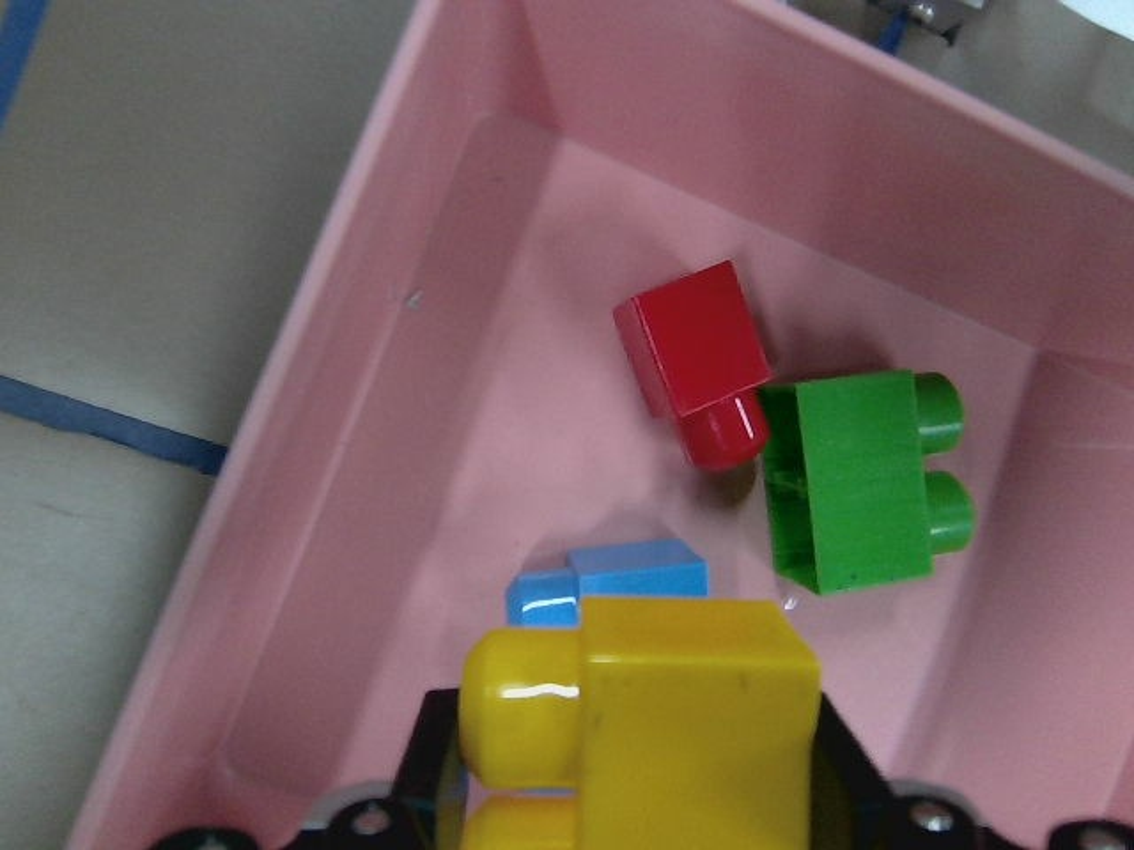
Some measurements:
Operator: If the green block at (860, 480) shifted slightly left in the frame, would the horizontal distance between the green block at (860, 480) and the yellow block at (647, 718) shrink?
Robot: Yes
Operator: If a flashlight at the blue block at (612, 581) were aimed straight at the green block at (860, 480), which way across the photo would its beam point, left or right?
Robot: Right
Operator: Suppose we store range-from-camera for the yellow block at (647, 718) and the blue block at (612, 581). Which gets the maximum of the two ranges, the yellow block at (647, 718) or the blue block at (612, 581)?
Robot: The blue block
